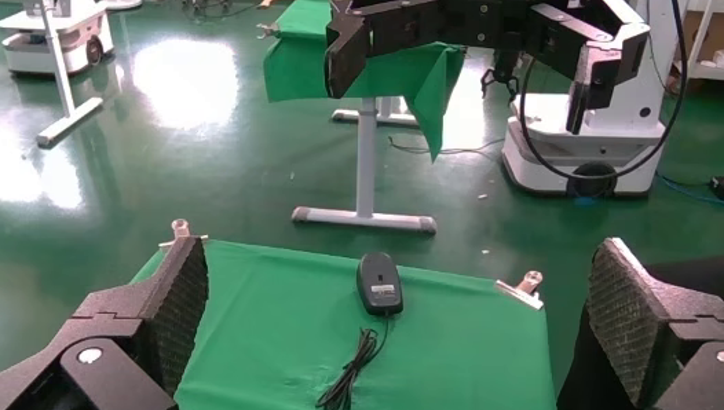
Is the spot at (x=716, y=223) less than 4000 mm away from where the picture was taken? yes
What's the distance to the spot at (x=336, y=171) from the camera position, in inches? about 111.4 in
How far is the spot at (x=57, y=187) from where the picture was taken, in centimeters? about 261.3 cm
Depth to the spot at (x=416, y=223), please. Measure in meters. about 2.399 m
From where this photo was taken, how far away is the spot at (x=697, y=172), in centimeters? about 295.0 cm
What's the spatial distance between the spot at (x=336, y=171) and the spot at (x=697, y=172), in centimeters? about 177.9 cm
